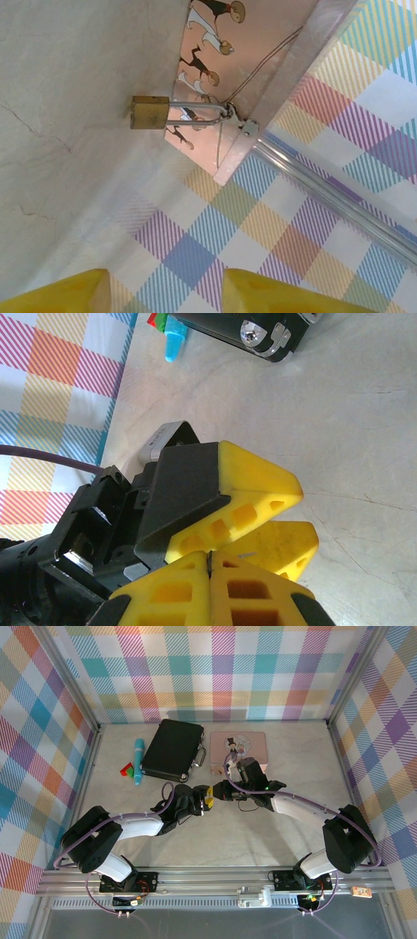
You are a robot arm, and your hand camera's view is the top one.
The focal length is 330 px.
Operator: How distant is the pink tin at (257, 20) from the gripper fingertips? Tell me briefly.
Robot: About 0.155 meters straight-line.
